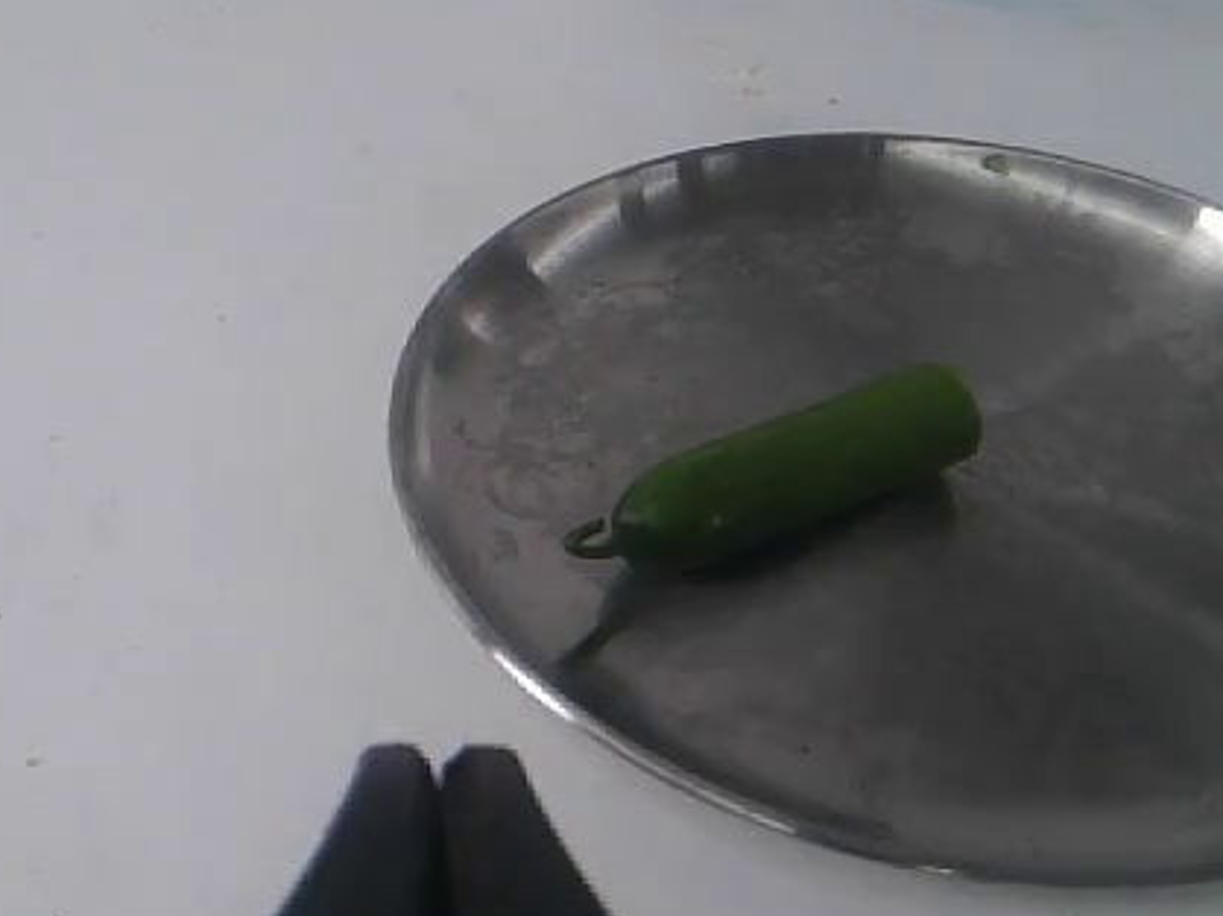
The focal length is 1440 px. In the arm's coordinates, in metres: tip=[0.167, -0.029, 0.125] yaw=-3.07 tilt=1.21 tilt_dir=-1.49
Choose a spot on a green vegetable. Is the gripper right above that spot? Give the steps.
Green vegetable: at (797, 463)
Where the gripper would land: below the picture
Error right in the picture ≈ 0.077 m
Error up in the picture ≈ 0.164 m
Picture right, in the arm's axes = (cos(yaw), sin(yaw)) = (cos(-3.07), sin(-3.07)) = (-0.997, -0.072)
Picture up, in the arm's axes = (-sin(yaw), cos(yaw)) = (0.072, -0.997)
Move = error right * picture right + error up * picture up = 0.077 * (-0.997, -0.072) + 0.164 * (0.072, -0.997) = (-0.065, -0.169) m
Goal = tip + move = (0.167, -0.029) + (-0.065, -0.169) = (0.102, -0.198) m
Distance to move = sqrt((-0.065)^2 + (-0.169)^2) = 0.181 m
Lined up (within 0.02 m)? 0.181 >= 0.02, so no
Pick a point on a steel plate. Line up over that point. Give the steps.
Steel plate: at (1127, 741)
Where the gripper would land: below the picture
Error right in the picture ≈ 0.130 m
Error up in the picture ≈ 0.105 m
Picture right, in the arm's axes = (cos(yaw), sin(yaw)) = (cos(-3.07), sin(-3.07)) = (-0.997, -0.072)
Picture up, in the arm's axes = (-sin(yaw), cos(yaw)) = (0.072, -0.997)
Move = error right * picture right + error up * picture up = 0.130 * (-0.997, -0.072) + 0.105 * (0.072, -0.997) = (-0.122, -0.114) m
Goal = tip + move = (0.167, -0.029) + (-0.122, -0.114) = (0.045, -0.143) m
Distance to move = sqrt((-0.122)^2 + (-0.114)^2) = 0.167 m
Lined up before moving (within 0.02 m)? 0.167 >= 0.02, so no
